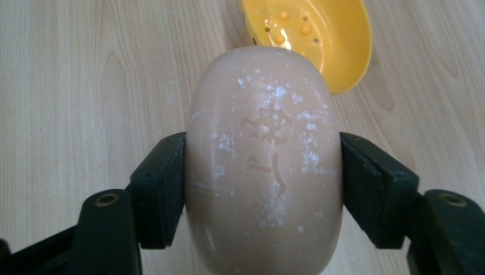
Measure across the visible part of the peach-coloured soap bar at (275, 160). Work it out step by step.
Actual size ≈ 4.8 cm
Endpoints: (187, 160), (340, 160)
Apparent size = 340 − 187 = 153 px
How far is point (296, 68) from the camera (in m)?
0.080
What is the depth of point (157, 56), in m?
0.217
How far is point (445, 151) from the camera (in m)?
0.195
